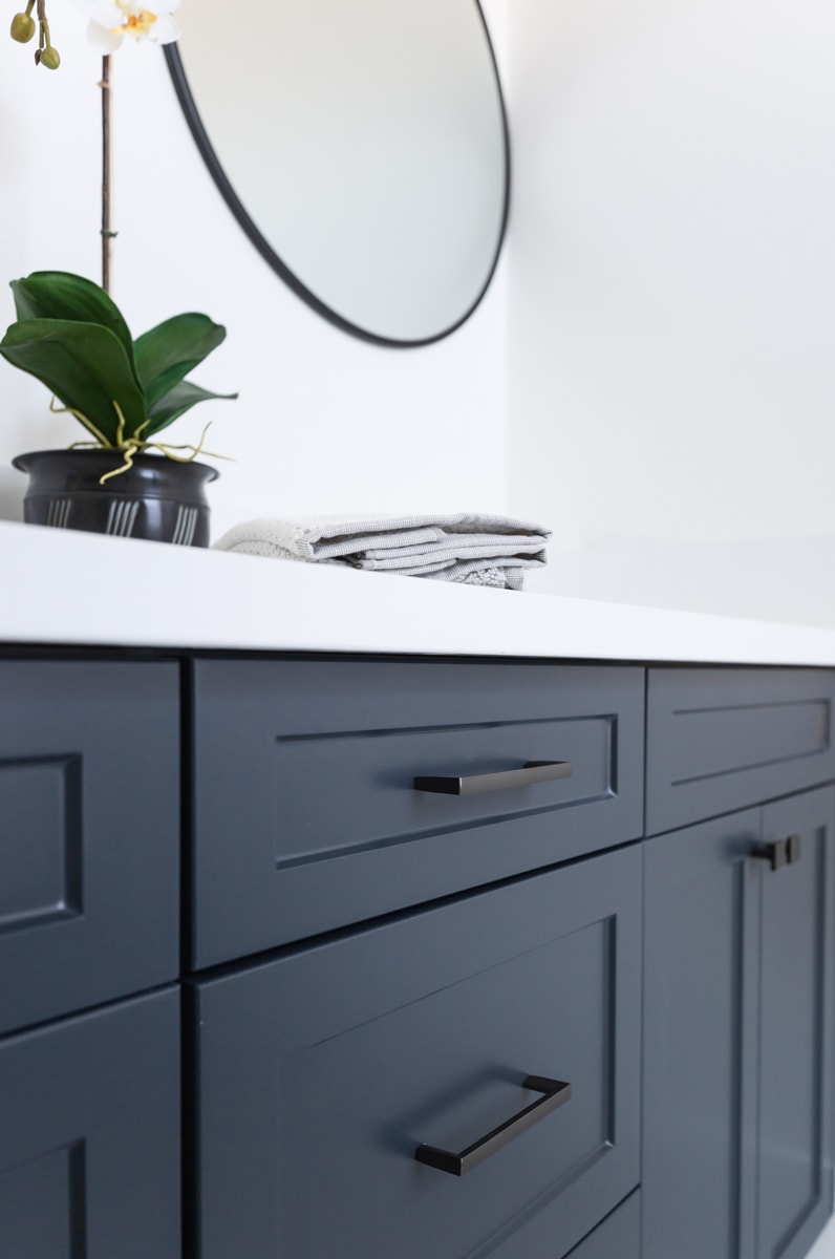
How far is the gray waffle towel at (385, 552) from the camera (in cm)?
80.1
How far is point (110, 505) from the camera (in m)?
0.741
